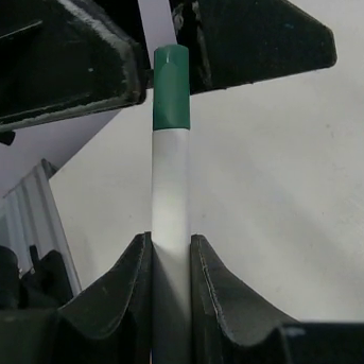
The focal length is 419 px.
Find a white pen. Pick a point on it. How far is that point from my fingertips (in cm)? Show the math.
Where the fingertips would meet: at (171, 226), depth: about 14.9 cm
White pen: at (169, 191), depth: about 13.1 cm
Ahead = object depth - fingertip depth = 13.1 - 14.9 = -1.8 cm
Right of the fingertips: about 0.0 cm
Down from the fingertips: about -1.3 cm
Distance = sqrt(ahead^2 + right^2 + down^2) = sqrt((-1.8)^2 + 0.0^2 + (-1.3)^2) = 2.2 cm
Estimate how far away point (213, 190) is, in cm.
45.3
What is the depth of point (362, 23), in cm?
45.1
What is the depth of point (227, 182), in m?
0.45
